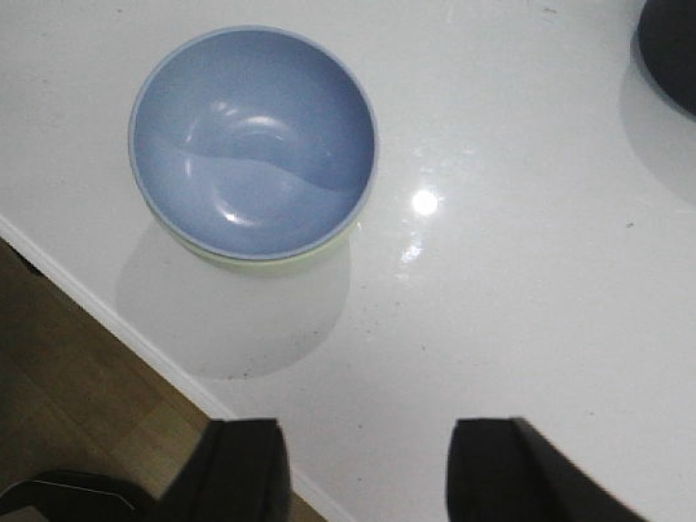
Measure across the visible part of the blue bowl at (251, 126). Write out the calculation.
Actual span ≈ 13.2 cm
Edges: (130, 144), (374, 144)
Apparent span = 374 − 130 = 244 px
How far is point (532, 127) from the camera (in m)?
0.46
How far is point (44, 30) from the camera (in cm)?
46.1
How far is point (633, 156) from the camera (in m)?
0.45
